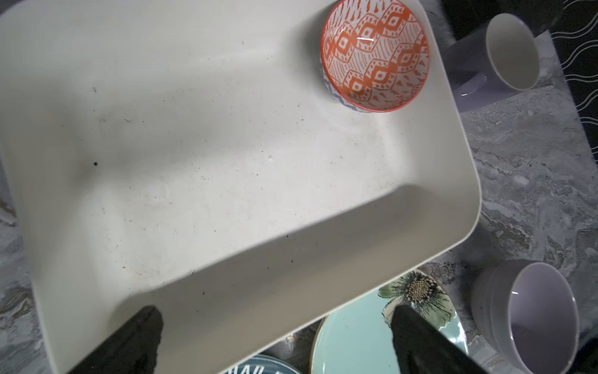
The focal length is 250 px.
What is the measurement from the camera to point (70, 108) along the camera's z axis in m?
0.203

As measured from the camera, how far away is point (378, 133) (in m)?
0.324

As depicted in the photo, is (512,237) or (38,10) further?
(512,237)

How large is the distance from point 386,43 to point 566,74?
502 millimetres

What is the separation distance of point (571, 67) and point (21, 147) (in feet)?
2.716

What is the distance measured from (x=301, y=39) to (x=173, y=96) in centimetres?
16.1

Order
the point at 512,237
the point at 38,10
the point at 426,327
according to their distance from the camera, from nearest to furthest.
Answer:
the point at 426,327, the point at 38,10, the point at 512,237

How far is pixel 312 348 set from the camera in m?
0.247

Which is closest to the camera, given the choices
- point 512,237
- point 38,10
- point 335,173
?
point 38,10

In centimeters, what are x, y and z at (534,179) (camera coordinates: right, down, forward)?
(37.2, -1.2, 43.1)

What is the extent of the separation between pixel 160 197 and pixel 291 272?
0.149 m

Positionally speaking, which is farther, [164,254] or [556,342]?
[556,342]

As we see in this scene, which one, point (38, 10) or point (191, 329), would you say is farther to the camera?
point (191, 329)

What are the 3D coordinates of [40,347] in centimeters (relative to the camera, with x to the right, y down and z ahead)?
(-20.5, 11.9, 18.5)

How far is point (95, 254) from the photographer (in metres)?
0.203

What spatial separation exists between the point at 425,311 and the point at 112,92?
0.403m

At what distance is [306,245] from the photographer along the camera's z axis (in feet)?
0.900

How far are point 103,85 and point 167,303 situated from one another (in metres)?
0.196

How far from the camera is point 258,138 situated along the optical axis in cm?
26.4

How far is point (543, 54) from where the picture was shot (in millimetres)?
476

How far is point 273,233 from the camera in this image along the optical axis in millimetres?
261

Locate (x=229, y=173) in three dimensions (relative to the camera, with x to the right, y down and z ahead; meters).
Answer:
(-0.072, -0.013, 0.249)

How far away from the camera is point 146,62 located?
228mm
